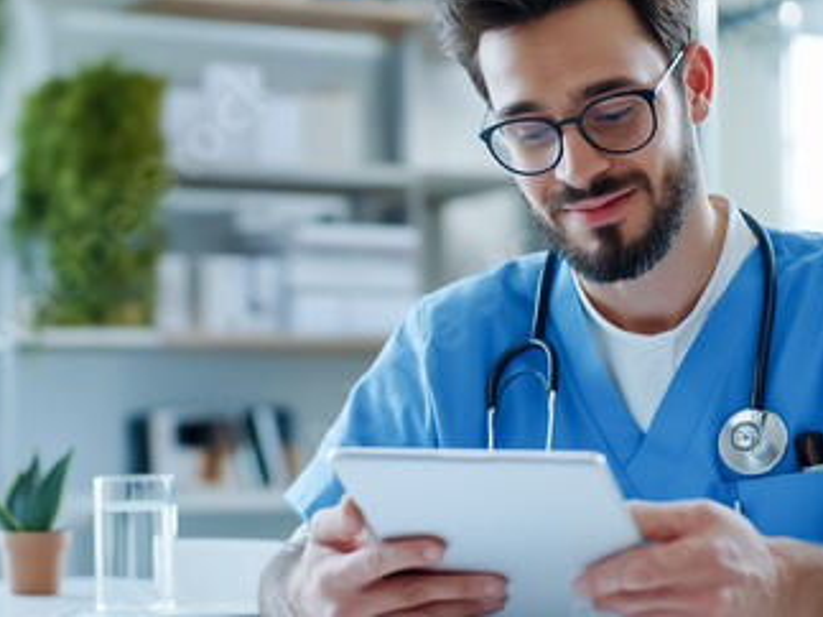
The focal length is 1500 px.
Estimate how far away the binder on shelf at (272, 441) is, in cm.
338.1
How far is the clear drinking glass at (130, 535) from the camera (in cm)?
151.7
